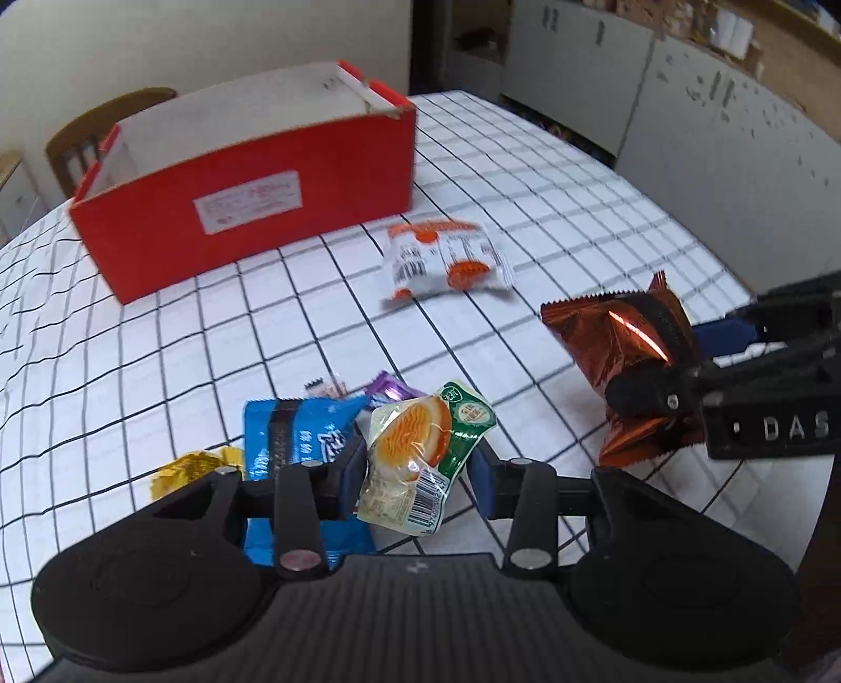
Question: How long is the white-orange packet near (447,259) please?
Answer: Approx. 0.089 m.

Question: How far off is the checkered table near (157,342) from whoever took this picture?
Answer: Approx. 0.252 m.

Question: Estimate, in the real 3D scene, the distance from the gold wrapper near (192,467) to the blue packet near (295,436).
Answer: Approx. 0.056 m.

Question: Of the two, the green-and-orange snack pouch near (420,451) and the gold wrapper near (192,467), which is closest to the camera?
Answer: The green-and-orange snack pouch.

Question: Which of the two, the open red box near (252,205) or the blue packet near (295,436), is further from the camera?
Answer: The open red box.

